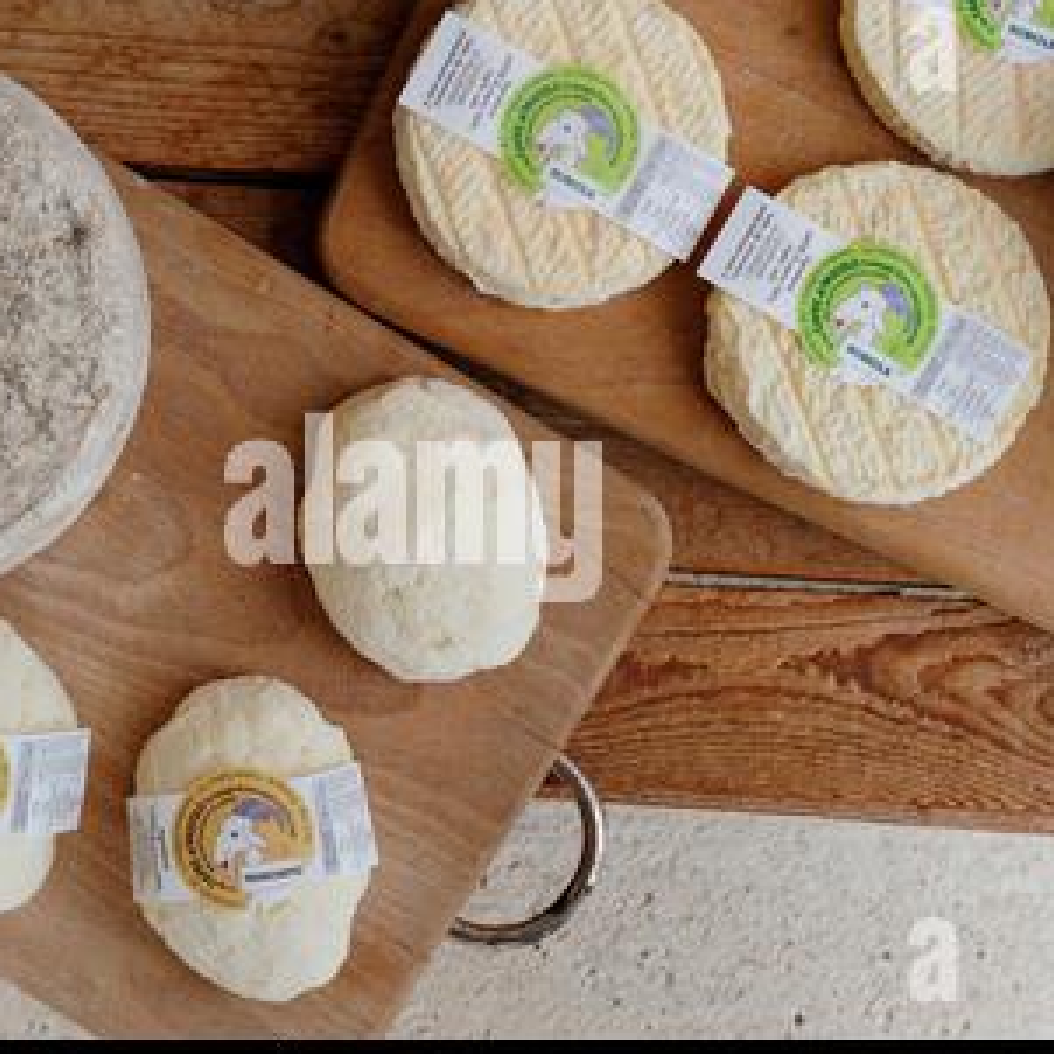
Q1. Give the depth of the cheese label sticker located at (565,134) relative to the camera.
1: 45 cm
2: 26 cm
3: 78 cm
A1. 3: 78 cm

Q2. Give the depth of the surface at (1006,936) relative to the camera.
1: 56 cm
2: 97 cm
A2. 2: 97 cm

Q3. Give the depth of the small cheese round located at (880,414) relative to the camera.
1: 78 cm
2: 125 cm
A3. 1: 78 cm

